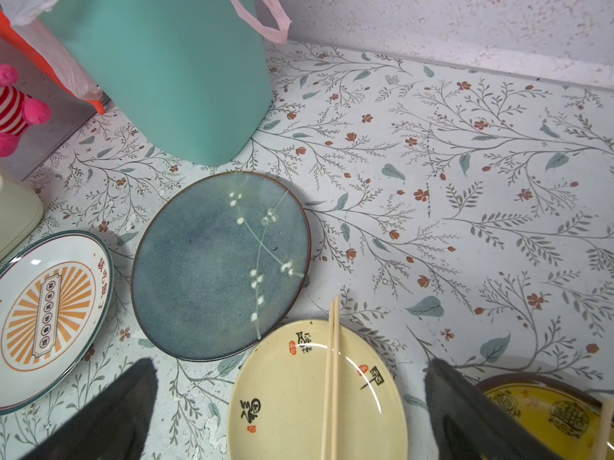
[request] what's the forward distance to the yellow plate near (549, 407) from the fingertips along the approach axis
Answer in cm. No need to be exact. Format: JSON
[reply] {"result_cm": 7}
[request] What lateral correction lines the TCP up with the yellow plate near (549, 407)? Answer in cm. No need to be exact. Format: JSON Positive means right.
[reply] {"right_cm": 20}
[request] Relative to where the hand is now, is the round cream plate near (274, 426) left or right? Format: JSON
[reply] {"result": "left"}
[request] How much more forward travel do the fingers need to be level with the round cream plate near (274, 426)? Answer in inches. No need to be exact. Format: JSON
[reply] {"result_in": 3}
